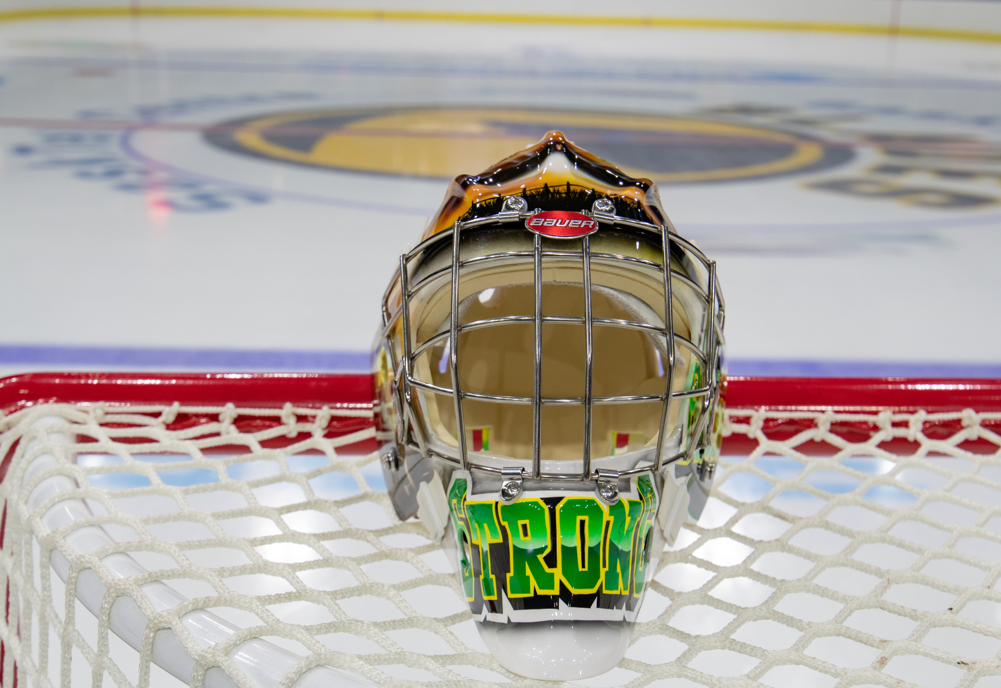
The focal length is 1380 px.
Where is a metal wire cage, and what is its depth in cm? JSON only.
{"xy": [547, 253], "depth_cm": 85.7}
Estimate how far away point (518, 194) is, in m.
0.908
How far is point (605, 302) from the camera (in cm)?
89.9
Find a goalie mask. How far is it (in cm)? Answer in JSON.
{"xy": [553, 401], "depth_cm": 82.5}
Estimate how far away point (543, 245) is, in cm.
86.6
